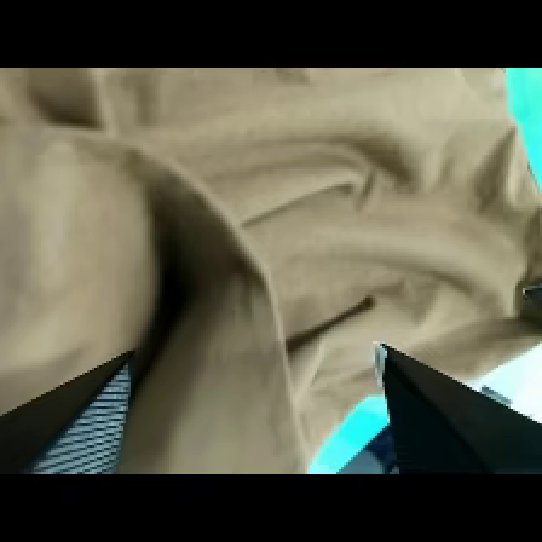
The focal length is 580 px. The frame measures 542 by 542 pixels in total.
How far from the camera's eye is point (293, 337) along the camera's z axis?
1.133 feet

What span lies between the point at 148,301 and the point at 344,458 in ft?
0.721

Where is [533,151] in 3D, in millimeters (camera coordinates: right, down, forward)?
(217, -100, 448)

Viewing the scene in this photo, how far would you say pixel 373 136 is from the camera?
33.1 cm

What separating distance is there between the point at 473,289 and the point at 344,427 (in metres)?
0.139

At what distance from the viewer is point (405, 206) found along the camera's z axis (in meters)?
0.372

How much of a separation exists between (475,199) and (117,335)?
0.276m

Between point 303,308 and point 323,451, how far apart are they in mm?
117

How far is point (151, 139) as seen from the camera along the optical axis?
25.5 cm

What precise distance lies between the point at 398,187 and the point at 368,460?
8.10 inches

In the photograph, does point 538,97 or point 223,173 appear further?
point 538,97

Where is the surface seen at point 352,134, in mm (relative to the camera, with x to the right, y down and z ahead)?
(55, -81, 322)

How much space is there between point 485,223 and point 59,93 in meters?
0.315

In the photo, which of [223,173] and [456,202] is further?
[456,202]

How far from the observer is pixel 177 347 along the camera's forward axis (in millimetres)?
286

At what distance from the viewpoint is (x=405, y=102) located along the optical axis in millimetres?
338

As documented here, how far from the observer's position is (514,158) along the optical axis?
16.25 inches

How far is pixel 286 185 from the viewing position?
30.4 cm

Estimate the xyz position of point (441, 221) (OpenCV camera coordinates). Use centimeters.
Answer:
(12.8, -4.0, 39.4)

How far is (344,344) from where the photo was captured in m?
0.370

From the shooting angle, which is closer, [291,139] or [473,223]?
[291,139]
